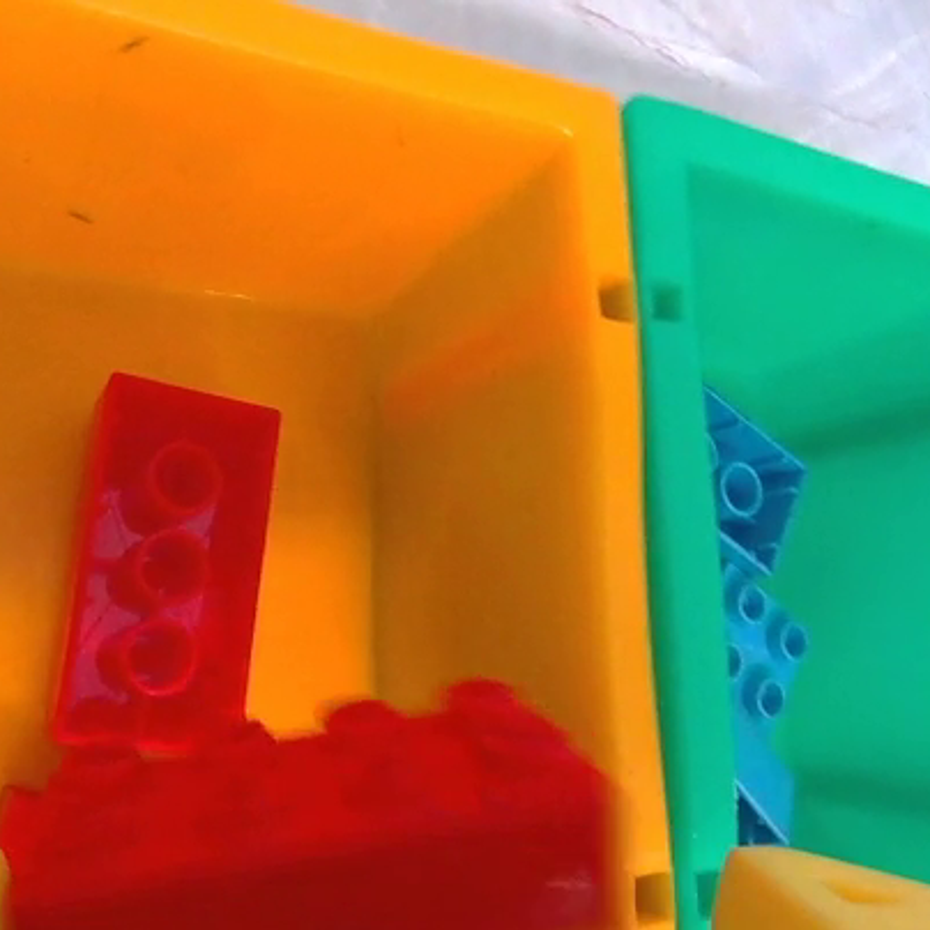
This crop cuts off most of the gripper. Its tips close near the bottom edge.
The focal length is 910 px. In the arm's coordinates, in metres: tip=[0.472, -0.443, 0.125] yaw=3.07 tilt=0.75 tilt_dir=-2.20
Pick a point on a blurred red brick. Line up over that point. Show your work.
Blurred red brick: pixel (305, 885)
Going straight down, the gripper lands at: (347, 890)
Offset right in the image ≈ -0.005 m
Offset up in the image ≈ 0.001 m
Image right, in the arm's axes = (cos(yaw), sin(yaw)) = (cos(3.07), sin(3.07)) = (-0.997, 0.072)
Image up, in the arm's axes = (-sin(yaw), cos(yaw)) = (-0.072, -0.997)
Move = offset right * image right + offset up * image up = -0.005 * (-0.997, 0.072) + 0.001 * (-0.072, -0.997) = (0.005, -0.001) m
New position = tip + move = (0.472, -0.443) + (0.005, -0.001) = (0.477, -0.444) m
Length of the move = sqrt(0.005^2 + (-0.001)^2) = 0.005 m
Lined up to begin with (within 0.02 m)? 0.005 < 0.02, so yes
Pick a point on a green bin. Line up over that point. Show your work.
Green bin: pixel (924, 461)
Going straight down, the gripper lands at: (347, 890)
Offset right in the image ≈ 0.164 m
Offset up in the image ≈ 0.074 m
Image right, in the arm's axes = (cos(yaw), sin(yaw)) = (cos(3.07), sin(3.07)) = (-0.997, 0.072)
Image up, in the arm's axes = (-sin(yaw), cos(yaw)) = (-0.072, -0.997)
Move = offset right * image right + offset up * image up = 0.164 * (-0.997, 0.072) + 0.074 * (-0.072, -0.997) = (-0.169, -0.062) m
New position = tip + move = (0.472, -0.443) + (-0.169, -0.062) = (0.303, -0.505) m
Length of the move = sqrt((-0.169)^2 + (-0.062)^2) = 0.180 m
Lined up to begin with (within 0.02 m)? 0.180 >= 0.02, so no
